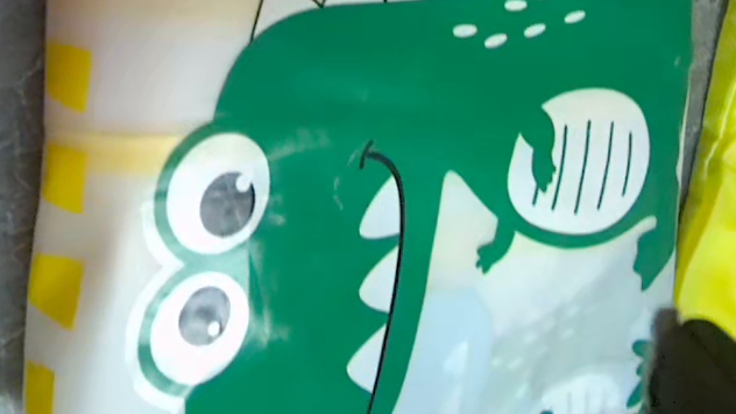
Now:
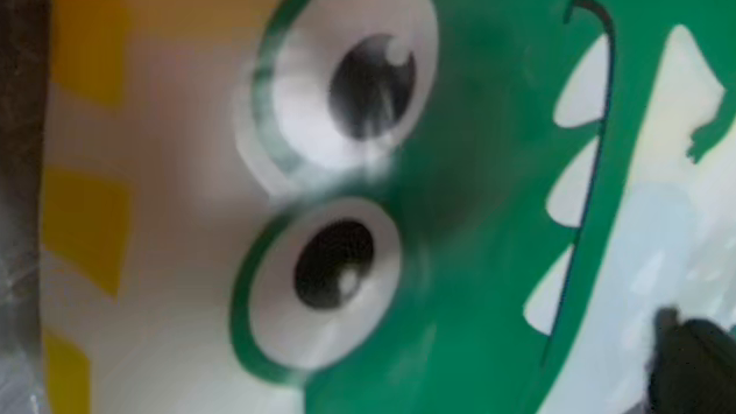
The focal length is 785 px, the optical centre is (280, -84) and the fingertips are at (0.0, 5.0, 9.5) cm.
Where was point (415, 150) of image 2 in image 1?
[258, 246]
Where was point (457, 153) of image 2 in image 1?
[287, 250]
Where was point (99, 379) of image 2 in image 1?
[59, 385]
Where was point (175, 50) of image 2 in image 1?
[111, 180]
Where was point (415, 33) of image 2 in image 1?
[254, 172]
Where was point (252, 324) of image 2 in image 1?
[152, 351]
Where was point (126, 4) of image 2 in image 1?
[86, 152]
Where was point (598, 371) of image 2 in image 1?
out of view
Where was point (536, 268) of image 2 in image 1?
[355, 339]
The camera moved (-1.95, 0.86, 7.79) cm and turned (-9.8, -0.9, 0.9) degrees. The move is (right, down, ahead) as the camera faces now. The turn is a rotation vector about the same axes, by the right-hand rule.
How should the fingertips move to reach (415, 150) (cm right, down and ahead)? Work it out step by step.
Same point in image 1: (258, 246)
Lens distortion: small
Without the rotation = (258, 246) rotated by (9.8, 0.9, -0.9) degrees = (275, 97)
Disparity in x = 275 - 415 = -140 px
Pixels from centre = 275 - 280 = -5 px
Depth = (focal length × move right - pixels from centre × move ahead) / disparity = (785 × (-1.95) - (-5) × 7.79) / (-140) = (-1530.75 - (-38.95)) / (-140) = -1491.8 / (-140) = 10.7 cm
Right of the camera ≈ 1.8 cm
Down from the camera ≈ 3.0 cm
From the fingertips = (right, down, depth) - fingertips = (1.8, 3.0, 10.7) - (0.0, 5.0, 9.5) = (1.8, -2.0, 1.2) cm
Would closing now pinch that exact spot? no
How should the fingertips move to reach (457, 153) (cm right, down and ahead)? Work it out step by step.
Same point in image 1: (287, 250)
Lens distortion: small
Without the rotation = (287, 250) rotated by (9.8, 0.9, -0.9) degrees = (303, 101)
Disparity in x = 303 - 457 = -154 px
Pixels from centre = 303 - 280 = 23 px
Depth = (focal length × move right - pixels from centre × move ahead) / disparity = (785 × (-1.95) - 23 × 7.79) / (-154) = (-1530.75 - 179.17) / (-154) = -1709.92 / (-154) = 11.1 cm
Right of the camera ≈ 2.5 cm
Down from the camera ≈ 3.1 cm
From the fingertips = (right, down, depth) - fingertips = (2.5, 3.1, 11.1) - (0.0, 5.0, 9.5) = (2.5, -1.9, 1.6) cm
Would closing now pinch that exact spot? no
